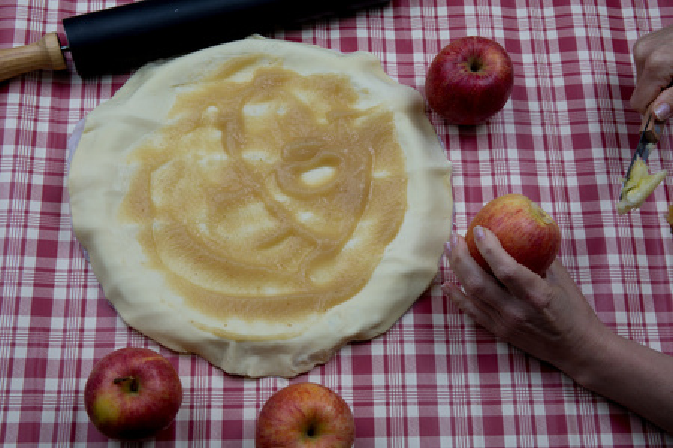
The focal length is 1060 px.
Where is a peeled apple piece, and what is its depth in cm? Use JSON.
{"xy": [639, 187], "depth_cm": 86.5}
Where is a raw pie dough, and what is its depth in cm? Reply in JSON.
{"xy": [260, 203], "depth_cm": 84.6}
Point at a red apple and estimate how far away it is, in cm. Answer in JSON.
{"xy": [132, 393], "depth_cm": 76.7}
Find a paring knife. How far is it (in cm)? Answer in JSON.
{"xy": [646, 139], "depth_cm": 86.9}
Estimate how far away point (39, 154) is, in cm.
86.9
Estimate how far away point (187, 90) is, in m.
0.874
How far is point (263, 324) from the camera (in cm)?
81.5
